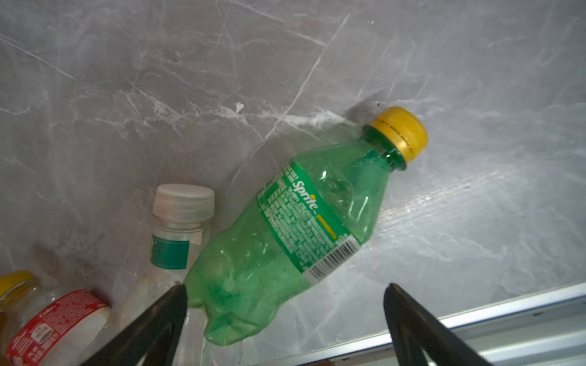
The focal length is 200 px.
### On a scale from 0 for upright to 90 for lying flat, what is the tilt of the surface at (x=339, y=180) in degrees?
61°

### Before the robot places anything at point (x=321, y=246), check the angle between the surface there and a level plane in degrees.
11°

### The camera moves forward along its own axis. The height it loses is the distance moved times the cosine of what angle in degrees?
15°

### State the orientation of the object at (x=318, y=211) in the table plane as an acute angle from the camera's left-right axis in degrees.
42°

